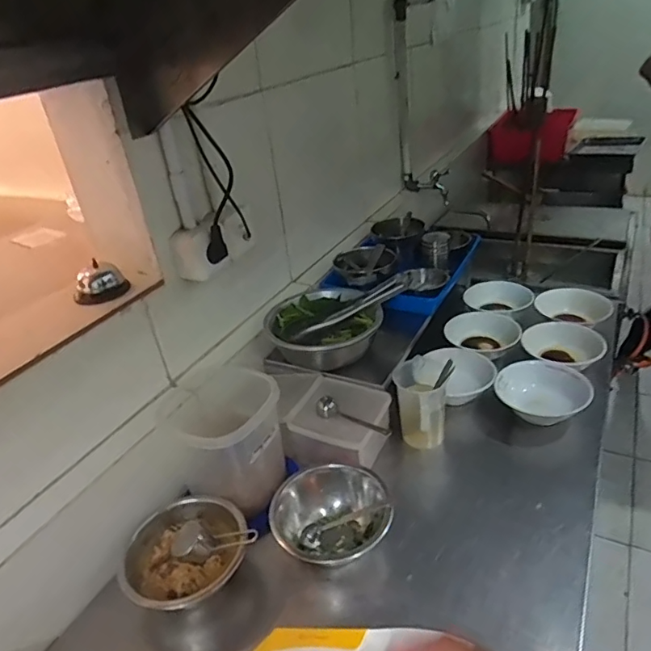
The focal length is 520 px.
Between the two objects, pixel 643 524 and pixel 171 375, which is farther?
pixel 643 524

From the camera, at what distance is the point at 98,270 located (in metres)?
0.77

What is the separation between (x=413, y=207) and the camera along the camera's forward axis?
165.5 centimetres

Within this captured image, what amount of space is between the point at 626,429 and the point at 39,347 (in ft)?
5.99

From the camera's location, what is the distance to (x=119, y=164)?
733mm

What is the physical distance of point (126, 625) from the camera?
0.71 metres

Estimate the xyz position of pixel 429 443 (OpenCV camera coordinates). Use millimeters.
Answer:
(175, 198, 876)

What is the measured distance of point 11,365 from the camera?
66.1 cm

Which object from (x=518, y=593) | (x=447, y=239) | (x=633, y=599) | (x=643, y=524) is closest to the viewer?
(x=518, y=593)

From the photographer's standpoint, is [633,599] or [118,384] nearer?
[118,384]

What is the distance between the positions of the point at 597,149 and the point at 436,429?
152.6cm

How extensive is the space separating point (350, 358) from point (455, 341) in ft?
0.88

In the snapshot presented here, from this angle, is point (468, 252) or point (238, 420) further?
point (468, 252)

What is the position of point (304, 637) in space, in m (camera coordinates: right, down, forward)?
(-0.024, 0.361, 0.600)

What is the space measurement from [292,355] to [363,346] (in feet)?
0.43

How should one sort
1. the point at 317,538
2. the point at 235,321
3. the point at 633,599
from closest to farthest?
the point at 317,538 < the point at 235,321 < the point at 633,599

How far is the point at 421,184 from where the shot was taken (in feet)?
5.09

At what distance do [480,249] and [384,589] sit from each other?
3.400 feet

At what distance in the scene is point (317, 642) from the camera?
0.59 metres

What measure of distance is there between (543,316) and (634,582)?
34.56 inches

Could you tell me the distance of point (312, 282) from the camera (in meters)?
1.16

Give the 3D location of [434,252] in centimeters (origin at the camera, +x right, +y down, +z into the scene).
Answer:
(22.9, -15.4, 109.5)

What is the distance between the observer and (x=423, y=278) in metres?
1.08
